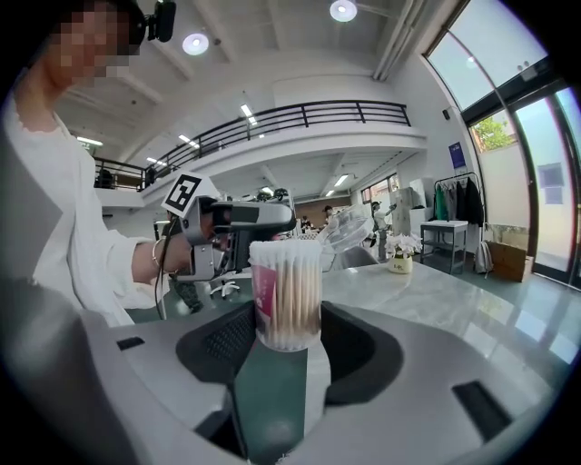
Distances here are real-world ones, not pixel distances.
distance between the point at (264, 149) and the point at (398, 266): 2.74 meters
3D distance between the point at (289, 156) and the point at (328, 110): 1.47 meters
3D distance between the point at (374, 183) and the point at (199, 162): 5.67 meters
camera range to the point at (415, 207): 2.48 meters
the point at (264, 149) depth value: 2.35 meters
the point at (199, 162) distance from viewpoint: 2.44 meters
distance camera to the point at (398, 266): 0.56 meters
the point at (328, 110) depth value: 2.28 meters
